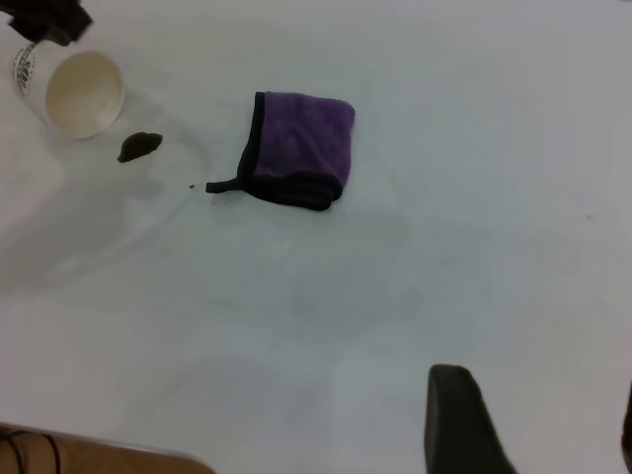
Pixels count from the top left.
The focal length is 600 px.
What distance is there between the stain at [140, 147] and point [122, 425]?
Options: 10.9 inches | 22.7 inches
10.9 inches
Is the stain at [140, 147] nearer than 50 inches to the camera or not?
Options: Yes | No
Yes
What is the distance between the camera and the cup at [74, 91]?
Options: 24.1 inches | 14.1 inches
24.1 inches
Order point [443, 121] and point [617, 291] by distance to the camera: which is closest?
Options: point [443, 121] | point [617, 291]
point [617, 291]
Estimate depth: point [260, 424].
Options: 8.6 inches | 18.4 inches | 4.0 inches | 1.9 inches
18.4 inches
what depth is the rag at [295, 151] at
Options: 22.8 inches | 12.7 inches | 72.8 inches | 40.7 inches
22.8 inches
